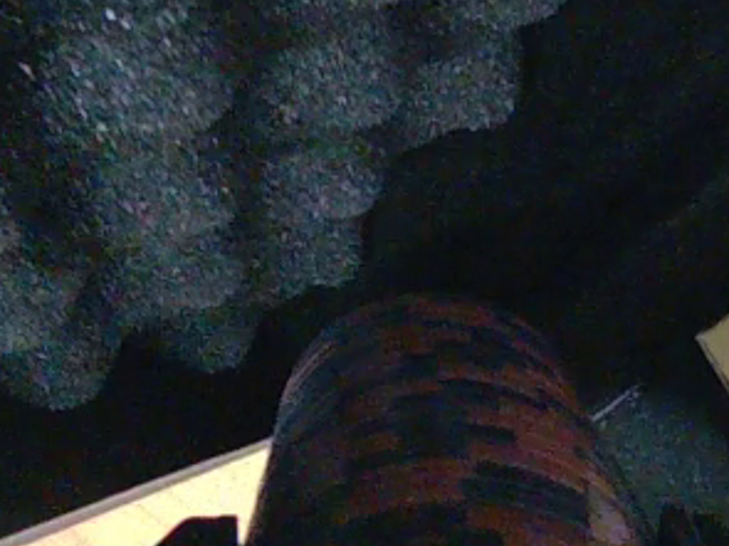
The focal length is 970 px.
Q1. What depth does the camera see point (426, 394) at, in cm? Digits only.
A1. 9.4

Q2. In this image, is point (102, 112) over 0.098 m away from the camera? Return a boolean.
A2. False

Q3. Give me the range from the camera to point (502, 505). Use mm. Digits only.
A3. 76

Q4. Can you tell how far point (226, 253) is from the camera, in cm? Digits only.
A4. 9.7

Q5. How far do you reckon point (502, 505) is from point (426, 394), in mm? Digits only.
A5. 20

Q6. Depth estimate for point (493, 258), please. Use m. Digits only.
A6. 0.122

